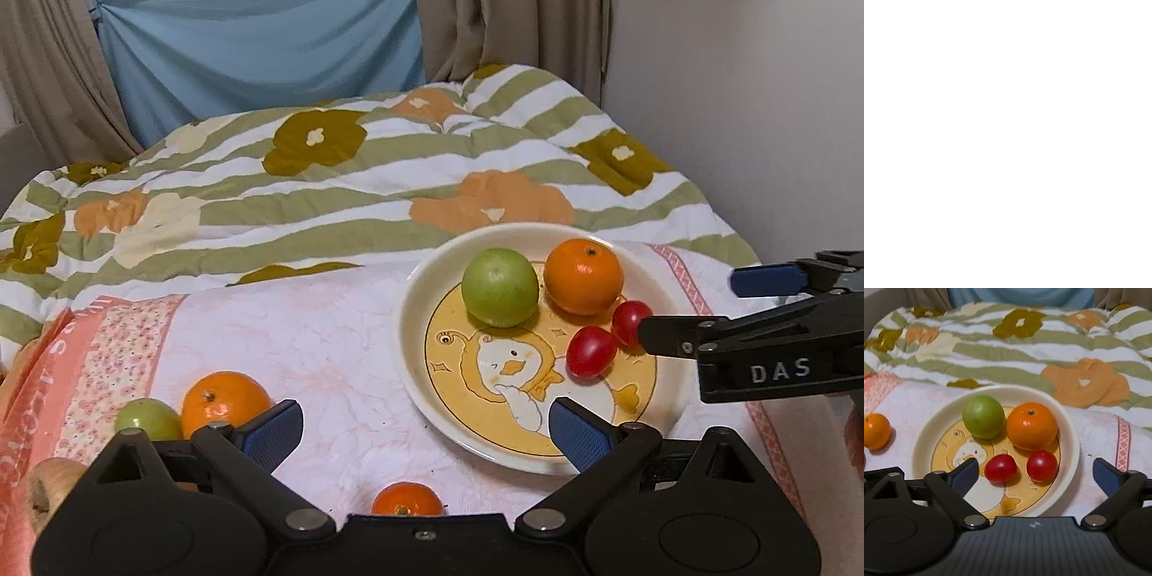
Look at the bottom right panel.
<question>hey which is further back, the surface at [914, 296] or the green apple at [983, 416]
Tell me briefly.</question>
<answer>The surface at [914, 296].</answer>
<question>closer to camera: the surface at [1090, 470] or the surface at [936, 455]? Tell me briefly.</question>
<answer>Going with the surface at [1090, 470].</answer>
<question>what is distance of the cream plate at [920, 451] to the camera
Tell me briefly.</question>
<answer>I'd say 245 millimetres.</answer>
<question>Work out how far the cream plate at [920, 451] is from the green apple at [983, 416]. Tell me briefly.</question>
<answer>Best guess: 94 millimetres.</answer>
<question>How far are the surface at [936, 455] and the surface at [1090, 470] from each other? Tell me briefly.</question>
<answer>Around 193 millimetres, point to point.</answer>
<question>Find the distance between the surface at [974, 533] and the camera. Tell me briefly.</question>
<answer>Roughly 55 millimetres from the viewpoint.</answer>
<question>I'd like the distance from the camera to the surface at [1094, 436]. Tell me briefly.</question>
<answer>243 millimetres from the camera.</answer>
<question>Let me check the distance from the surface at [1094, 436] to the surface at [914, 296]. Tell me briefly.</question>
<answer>About 1802 millimetres.</answer>
